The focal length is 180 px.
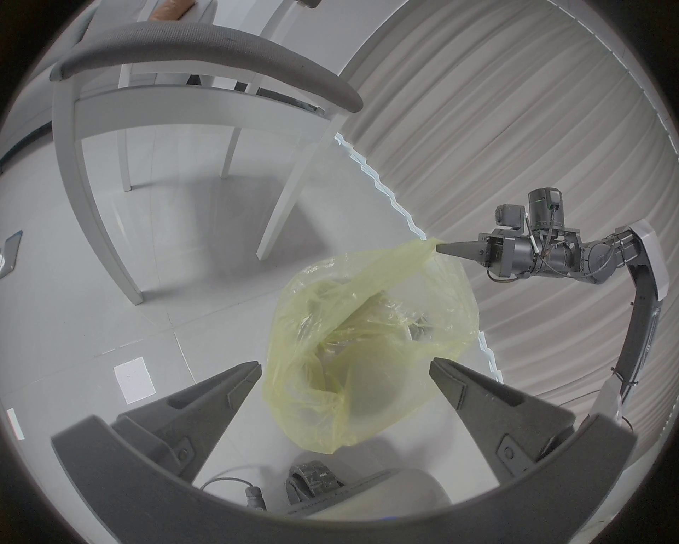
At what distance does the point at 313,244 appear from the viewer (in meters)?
0.646

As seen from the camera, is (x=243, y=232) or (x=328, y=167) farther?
(x=328, y=167)

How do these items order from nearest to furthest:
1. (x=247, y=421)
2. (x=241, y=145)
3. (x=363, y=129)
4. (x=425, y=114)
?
(x=247, y=421)
(x=241, y=145)
(x=425, y=114)
(x=363, y=129)

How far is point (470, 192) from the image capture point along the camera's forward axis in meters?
1.040

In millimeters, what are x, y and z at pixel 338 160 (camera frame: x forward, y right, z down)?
(1241, -14, -846)

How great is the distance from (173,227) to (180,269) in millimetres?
133

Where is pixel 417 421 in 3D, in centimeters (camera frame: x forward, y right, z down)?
(51.4, 27.2, 52.7)

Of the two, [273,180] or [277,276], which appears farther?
[273,180]

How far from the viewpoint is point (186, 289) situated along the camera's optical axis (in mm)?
344

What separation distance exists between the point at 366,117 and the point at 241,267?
5.488 ft

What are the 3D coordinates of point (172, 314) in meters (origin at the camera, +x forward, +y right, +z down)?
(0.303, -0.361, 0.088)

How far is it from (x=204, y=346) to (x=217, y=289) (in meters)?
0.138

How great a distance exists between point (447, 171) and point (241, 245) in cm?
137.6

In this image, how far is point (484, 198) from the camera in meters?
0.978

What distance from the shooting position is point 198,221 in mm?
432

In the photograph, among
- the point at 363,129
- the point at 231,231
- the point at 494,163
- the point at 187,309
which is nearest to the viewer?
the point at 187,309

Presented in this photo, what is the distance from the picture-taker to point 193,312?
0.334 metres

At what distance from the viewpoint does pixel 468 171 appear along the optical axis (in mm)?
1001

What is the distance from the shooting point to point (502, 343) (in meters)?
1.066

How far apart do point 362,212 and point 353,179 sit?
36.3cm

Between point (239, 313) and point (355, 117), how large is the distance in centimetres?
180.5

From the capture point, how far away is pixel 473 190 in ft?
3.355
